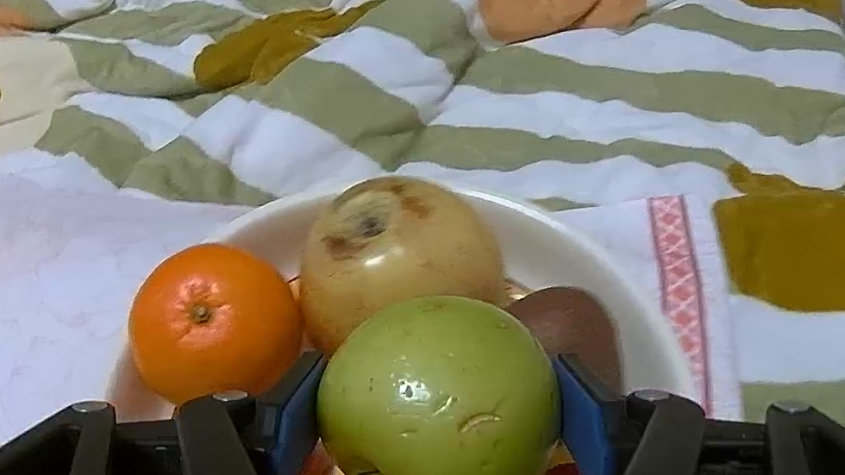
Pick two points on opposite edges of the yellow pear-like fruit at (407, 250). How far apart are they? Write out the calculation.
Real size: about 6.5 cm
Opposite edges: (297, 280), (490, 228)
Size in the image = sqrt((490 - 297)^2 + (280 - 228)^2) = 200 px
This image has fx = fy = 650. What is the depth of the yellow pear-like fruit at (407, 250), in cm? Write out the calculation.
Distance = focal length * real size / size in the image = 650 * 6.5 / 200 = 21.1 cm
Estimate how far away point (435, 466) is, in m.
0.108
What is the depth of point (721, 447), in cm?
8.6
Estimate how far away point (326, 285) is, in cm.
19.9
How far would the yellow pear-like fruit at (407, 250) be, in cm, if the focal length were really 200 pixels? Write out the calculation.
Distance = focal length * real size / size in the image = 200 * 6.5 / 200 = 6.5 cm
